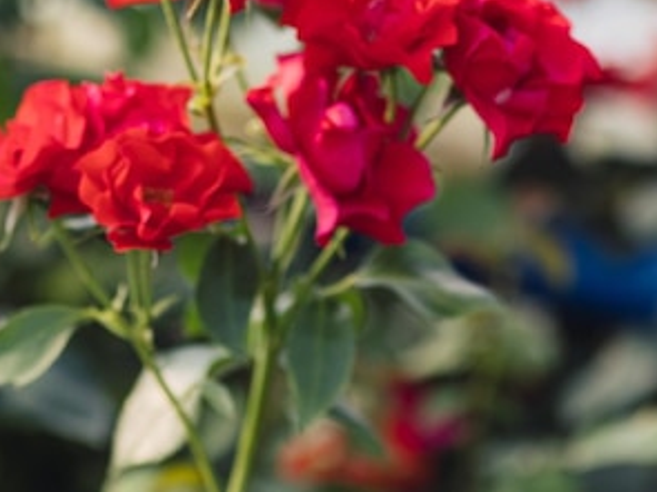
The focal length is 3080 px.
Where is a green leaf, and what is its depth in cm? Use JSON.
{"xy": [424, 281], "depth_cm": 83.4}
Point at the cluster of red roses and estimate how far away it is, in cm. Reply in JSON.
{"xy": [319, 90], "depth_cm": 78.2}
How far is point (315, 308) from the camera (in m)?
0.836
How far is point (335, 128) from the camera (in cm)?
77.2
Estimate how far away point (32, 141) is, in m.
0.789
